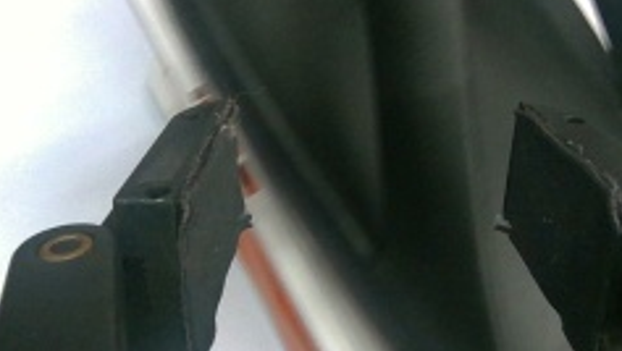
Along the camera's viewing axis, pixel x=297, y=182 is 158 mm out.
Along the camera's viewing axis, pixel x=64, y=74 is 339 mm out.
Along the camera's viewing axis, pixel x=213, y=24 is 158 mm out.
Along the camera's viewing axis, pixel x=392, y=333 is 163 mm out.
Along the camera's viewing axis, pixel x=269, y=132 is 155 mm out.
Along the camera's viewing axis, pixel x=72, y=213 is 327 mm out.
